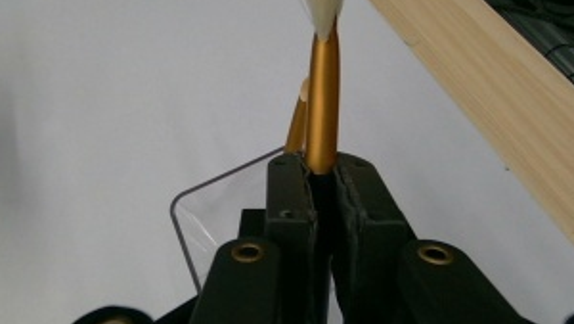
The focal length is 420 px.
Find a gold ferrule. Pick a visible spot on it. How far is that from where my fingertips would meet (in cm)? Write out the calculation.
Where the fingertips would meet: at (308, 179), depth ~ 11.2 cm
Gold ferrule: at (324, 64), depth ~ 8.9 cm
Forward = object depth - fingertip depth = 8.9 - 11.2 = -2.3 cm
Right of the fingertips ~ 0.2 cm
Down from the fingertips ~ -2.6 cm
Straight-line distance = sqrt(forward**2 + right**2 + down**2) = sqrt((-2.3)**2 + 0.2**2 + (-2.6)**2) = 3.5 cm
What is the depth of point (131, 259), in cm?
27.0
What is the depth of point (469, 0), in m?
0.372
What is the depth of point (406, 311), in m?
0.069
